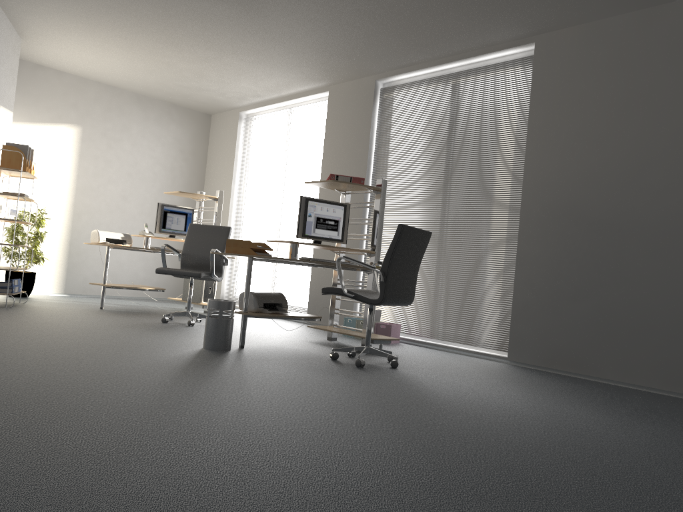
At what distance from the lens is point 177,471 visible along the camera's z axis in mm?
1812

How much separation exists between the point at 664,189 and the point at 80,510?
14.7ft

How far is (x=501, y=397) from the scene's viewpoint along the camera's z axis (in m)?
3.58

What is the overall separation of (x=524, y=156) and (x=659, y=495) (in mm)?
3881

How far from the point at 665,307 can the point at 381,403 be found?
8.56 feet

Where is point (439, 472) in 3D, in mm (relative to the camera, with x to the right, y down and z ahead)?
(340, 748, 2044)

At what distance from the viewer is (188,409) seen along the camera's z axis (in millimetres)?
2567

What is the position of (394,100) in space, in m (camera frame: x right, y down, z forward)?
(0.60, -1.76, 6.69)

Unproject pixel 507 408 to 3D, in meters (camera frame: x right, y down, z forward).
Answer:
(0.92, 0.84, 3.27)

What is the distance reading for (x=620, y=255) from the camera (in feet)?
15.3

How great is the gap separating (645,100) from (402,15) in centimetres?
214

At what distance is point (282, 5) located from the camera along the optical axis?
5.29m

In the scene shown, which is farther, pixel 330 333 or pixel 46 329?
pixel 330 333

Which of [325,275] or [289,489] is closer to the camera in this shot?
[289,489]

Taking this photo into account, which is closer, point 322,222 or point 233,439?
point 233,439

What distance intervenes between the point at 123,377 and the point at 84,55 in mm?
5430

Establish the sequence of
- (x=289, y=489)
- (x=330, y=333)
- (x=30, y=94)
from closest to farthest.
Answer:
1. (x=289, y=489)
2. (x=330, y=333)
3. (x=30, y=94)

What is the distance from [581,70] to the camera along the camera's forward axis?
5.05 metres

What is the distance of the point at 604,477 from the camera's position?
2.17 meters

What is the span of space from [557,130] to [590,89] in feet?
1.36

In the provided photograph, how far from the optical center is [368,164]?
6829 mm

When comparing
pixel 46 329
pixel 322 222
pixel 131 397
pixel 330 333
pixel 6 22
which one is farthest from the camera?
pixel 6 22

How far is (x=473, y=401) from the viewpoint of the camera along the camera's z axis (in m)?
3.37
